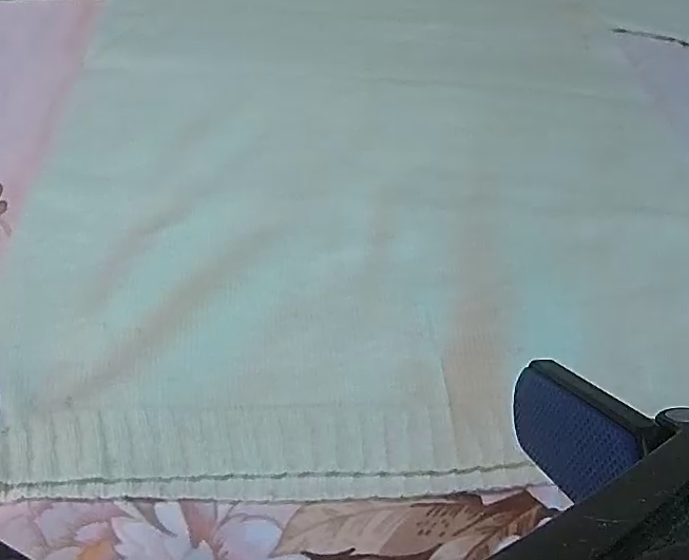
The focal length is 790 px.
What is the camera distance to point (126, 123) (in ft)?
1.298

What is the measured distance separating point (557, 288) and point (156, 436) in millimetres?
182

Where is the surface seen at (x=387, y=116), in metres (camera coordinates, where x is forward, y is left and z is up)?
(0.426, -0.024, 0.088)

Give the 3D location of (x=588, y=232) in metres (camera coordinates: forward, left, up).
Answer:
(0.374, -0.119, 0.021)

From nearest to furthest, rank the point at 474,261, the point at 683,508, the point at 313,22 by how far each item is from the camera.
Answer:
the point at 683,508 → the point at 474,261 → the point at 313,22

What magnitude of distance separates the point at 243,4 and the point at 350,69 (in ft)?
0.350

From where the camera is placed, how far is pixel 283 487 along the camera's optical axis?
259 mm

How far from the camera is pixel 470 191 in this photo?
0.386 m

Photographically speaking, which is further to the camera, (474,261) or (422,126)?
(422,126)

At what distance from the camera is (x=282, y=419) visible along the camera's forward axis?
27.8 cm

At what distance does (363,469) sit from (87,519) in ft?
0.307

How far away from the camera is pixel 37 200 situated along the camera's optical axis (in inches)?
13.61

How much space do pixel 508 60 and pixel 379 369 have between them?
0.899 ft

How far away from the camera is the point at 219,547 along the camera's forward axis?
0.240 metres

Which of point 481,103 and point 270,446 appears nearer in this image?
point 270,446

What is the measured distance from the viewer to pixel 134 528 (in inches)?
9.43

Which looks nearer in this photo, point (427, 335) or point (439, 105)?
point (427, 335)

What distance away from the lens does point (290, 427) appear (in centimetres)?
27.6

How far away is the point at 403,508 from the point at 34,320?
0.158m

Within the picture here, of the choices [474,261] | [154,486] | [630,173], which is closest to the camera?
[154,486]

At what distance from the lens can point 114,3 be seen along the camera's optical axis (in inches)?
19.39

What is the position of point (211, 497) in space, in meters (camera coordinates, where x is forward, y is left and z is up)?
(0.253, 0.042, -0.072)

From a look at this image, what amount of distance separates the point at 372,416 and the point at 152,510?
8.5 cm
